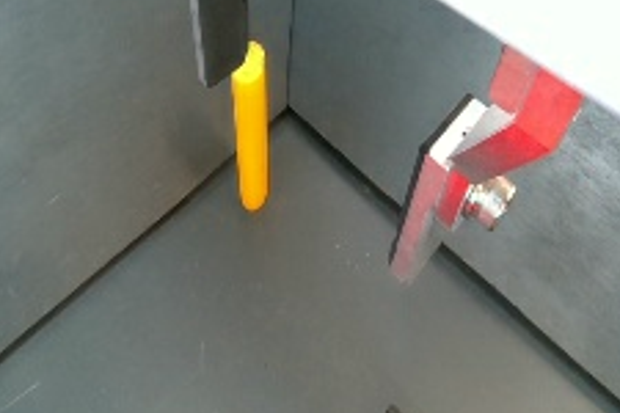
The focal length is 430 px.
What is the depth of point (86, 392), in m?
0.29
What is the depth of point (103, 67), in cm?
32.4
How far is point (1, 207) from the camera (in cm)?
29.3
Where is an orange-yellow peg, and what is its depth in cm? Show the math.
Position in the image: (252, 106)
Edge pixels: (236, 127), (266, 126)
Apparent size = sqrt((266 - 236)**2 + (127 - 126)**2) = 30 px
Real size ~ 2.2 cm
Depth = focal length * real size / apparent size = 430 * 2.2 / 30 = 31.5 cm
